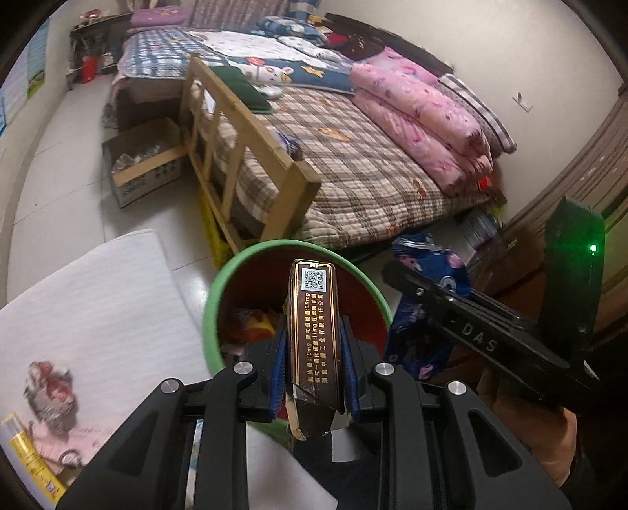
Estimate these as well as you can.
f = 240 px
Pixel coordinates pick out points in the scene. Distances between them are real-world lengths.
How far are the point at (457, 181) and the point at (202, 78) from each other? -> The actual distance between the point at (457, 181) and the point at (202, 78) is close to 96.1 cm.
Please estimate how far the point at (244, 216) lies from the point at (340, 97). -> The point at (340, 97) lies at a distance from the point at (244, 216) of about 96.0 cm.
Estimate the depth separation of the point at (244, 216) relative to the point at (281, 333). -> The depth of the point at (244, 216) exceeds that of the point at (281, 333) by 39.8 cm.
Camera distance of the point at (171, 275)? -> Looking through the camera, the point at (171, 275) is about 26.4 cm away.
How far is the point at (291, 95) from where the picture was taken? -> Along the camera's viewing axis, the point at (291, 95) is 80.2 cm out.
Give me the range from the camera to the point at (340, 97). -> The distance between the camera and the point at (340, 97) comes out to 102.0 cm.
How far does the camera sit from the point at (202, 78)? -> The distance from the camera to the point at (202, 78) is 47.5 cm.
